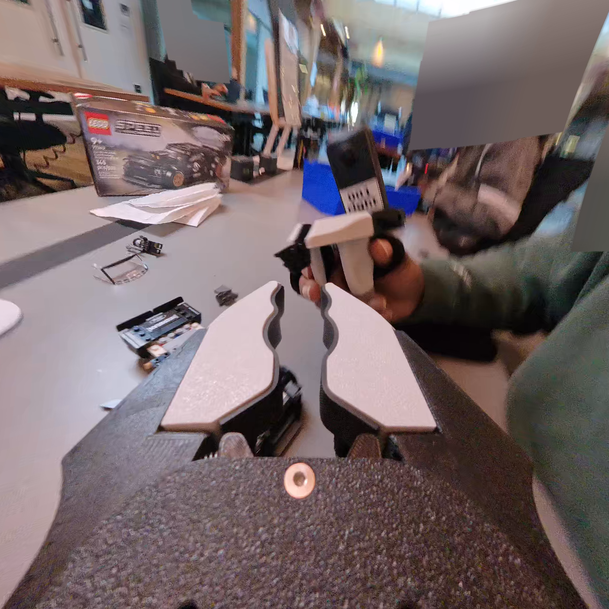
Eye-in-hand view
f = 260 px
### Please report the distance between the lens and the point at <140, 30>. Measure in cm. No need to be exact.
440cm, roughly.

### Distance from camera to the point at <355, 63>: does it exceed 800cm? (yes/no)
No.

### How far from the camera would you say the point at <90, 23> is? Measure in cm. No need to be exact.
It's 376cm away.

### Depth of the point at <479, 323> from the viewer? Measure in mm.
335mm, roughly.

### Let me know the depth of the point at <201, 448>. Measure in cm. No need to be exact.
6cm.

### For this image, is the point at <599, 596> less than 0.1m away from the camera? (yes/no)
No.

